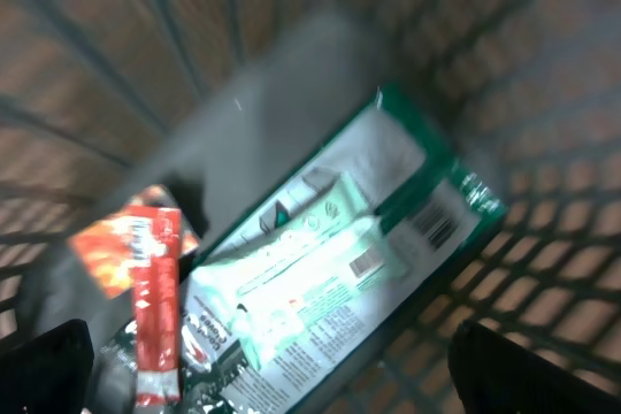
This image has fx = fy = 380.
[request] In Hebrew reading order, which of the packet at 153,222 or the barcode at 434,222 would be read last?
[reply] the packet
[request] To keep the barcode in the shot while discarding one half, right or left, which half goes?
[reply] left
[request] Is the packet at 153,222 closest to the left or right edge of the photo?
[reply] left
